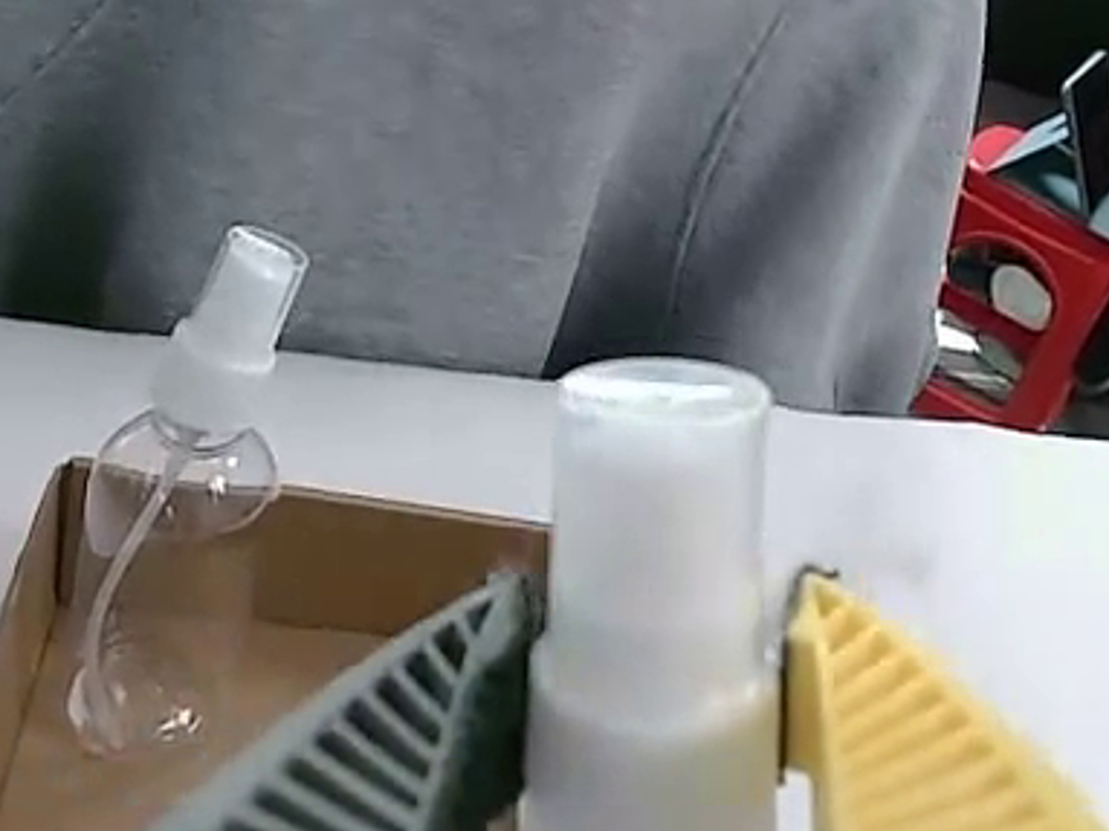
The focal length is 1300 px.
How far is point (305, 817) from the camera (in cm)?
9.3
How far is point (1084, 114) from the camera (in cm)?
150.2
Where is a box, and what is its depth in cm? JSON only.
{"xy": [33, 817], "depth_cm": 33.6}
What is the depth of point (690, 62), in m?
0.518
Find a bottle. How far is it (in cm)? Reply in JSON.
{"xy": [180, 473], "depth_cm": 31.2}
